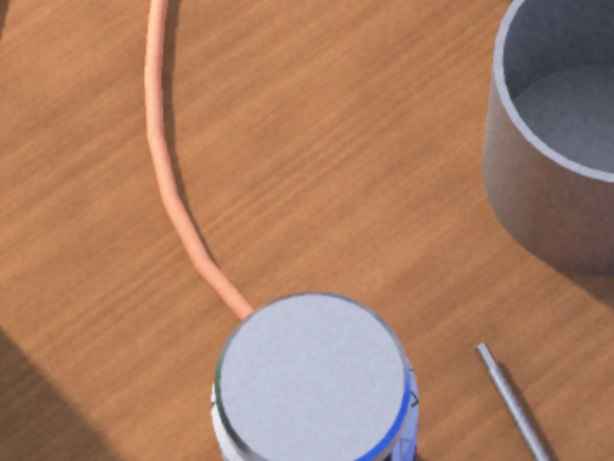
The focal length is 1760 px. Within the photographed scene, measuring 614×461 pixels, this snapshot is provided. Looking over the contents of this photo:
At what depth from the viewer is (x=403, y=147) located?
2.202 ft

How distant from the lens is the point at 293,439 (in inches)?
19.79

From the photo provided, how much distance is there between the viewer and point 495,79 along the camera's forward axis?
58.9cm

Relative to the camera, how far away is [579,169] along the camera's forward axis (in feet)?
1.885

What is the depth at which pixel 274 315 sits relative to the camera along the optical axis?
1.699ft

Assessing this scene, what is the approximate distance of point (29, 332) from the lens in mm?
648

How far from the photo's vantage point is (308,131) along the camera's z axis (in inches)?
26.59

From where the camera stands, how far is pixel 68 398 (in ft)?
2.091
